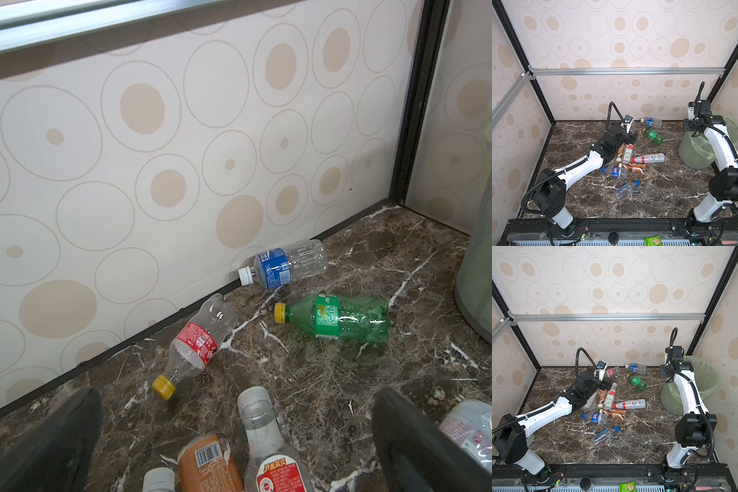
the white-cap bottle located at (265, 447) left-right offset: Right by 33 millimeters.
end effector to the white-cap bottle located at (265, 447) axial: 109 millimeters.
